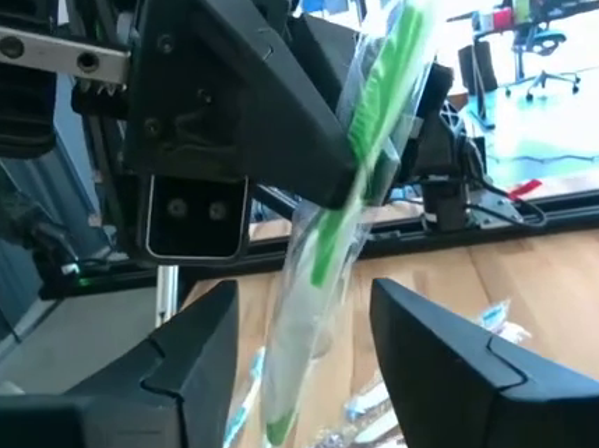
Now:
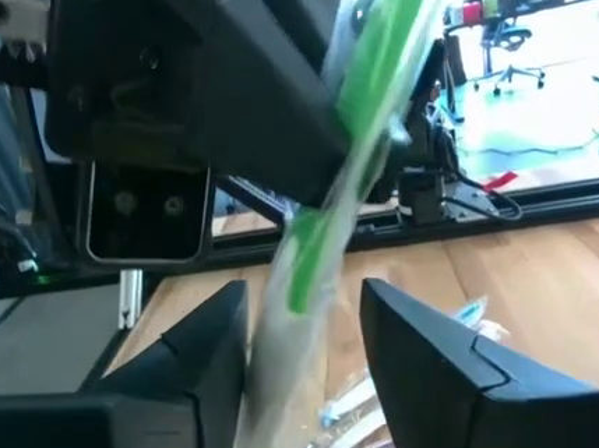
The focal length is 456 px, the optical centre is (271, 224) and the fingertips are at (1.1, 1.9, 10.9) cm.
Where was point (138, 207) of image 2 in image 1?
[188, 212]
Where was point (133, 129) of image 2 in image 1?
[191, 149]
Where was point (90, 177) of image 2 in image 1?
[149, 187]
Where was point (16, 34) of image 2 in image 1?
[102, 78]
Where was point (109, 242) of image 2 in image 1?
[164, 241]
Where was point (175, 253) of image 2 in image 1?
[218, 251]
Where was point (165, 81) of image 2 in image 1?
[217, 112]
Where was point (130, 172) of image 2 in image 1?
[180, 182]
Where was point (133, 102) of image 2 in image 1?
[191, 129]
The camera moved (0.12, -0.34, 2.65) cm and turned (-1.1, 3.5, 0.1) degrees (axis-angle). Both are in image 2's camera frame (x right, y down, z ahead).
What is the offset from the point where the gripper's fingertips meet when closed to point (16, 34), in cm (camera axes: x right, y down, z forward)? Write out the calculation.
Match in image 1: (102, 78)
Lens distortion: small
Corrected for the turn = (102, 78) rotated by (1.1, -3.5, -0.1) degrees = (68, 65)
Disparity in x = 68 - 16 = 52 px
Pixels from centre = 68 - 271 = -203 px
Depth = (focal length * move right - pixels from centre * move ahead) / disparity = (456 * 0.12 - (-203) * 2.65) / 52 = (54.72 - (-537.95)) / 52 = 592.67 / 52 = 11.4 cm
Right of the camera = (x - centre x) * depth / focal length = (16 - 271) * 11.4 / 456 = -6.4 cm
Down from the camera = (y - centre y) * depth / focal length = (34 - 224) * 11.4 / 456 = -4.8 cm
From the fingertips = (right, down, depth) - fingertips = (-6.4, -4.8, 11.4) - (1.1, 1.9, 10.9) = (-7.5, -6.7, 0.5) cm
Between the fingers? no
